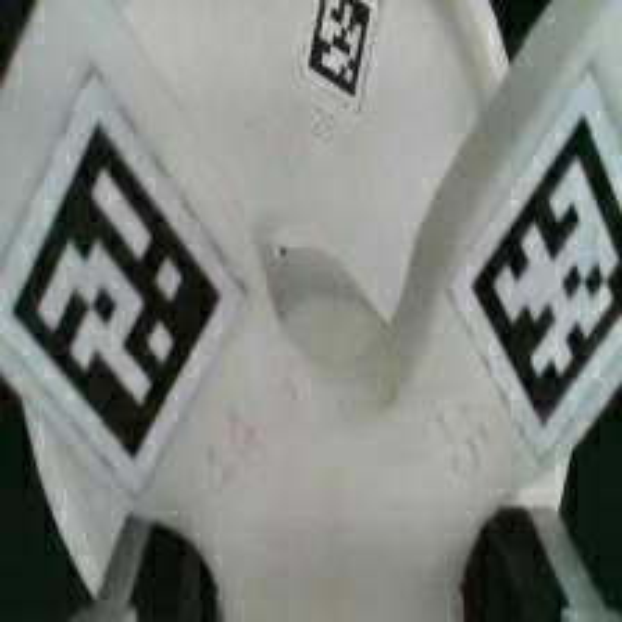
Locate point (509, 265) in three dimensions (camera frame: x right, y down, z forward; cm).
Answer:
(2.3, -0.3, 5.1)

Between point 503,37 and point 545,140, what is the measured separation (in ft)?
0.508

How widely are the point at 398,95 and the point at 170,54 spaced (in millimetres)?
72

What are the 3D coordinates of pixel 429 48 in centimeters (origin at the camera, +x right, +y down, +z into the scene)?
(3.7, -4.7, 14.3)

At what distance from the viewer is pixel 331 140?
14.2cm

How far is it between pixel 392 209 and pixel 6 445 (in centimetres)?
16.3

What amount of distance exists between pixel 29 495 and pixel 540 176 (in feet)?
0.668

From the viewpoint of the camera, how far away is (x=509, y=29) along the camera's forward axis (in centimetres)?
18.6

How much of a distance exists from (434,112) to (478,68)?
0.72 inches

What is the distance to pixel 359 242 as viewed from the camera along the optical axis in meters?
0.148

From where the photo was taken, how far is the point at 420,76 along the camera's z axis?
143 millimetres

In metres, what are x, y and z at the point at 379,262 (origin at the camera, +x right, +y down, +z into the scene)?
(0.022, -0.008, 0.149)

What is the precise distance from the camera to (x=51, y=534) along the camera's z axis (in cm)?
18.6

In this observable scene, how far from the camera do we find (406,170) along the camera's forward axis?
0.147 meters

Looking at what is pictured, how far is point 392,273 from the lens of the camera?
0.150 meters

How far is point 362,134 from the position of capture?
143mm

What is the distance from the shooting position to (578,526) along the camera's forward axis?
22.5 cm
